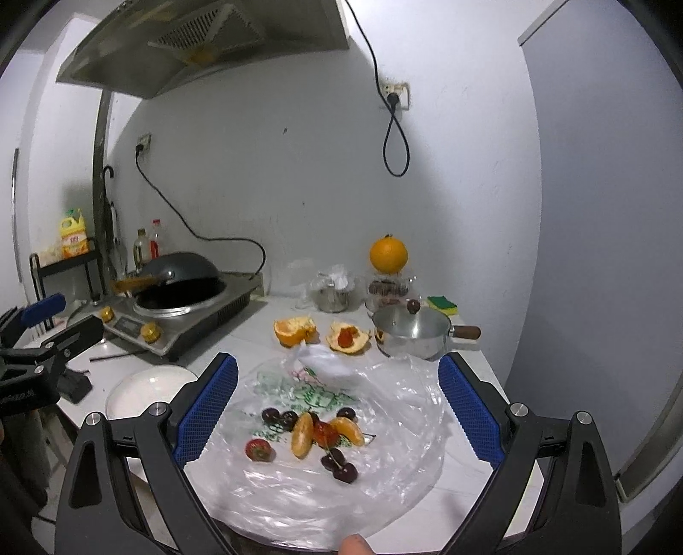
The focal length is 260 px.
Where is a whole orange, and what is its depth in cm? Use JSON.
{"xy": [387, 253], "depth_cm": 61.3}
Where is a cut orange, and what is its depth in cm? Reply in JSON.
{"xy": [295, 330], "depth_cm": 52.3}
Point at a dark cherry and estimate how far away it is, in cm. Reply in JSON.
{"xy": [347, 474], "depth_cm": 23.7}
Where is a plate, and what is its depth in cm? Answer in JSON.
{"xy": [136, 392], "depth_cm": 33.2}
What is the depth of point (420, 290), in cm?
77.7
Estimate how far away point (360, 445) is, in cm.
29.6
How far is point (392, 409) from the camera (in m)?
0.317
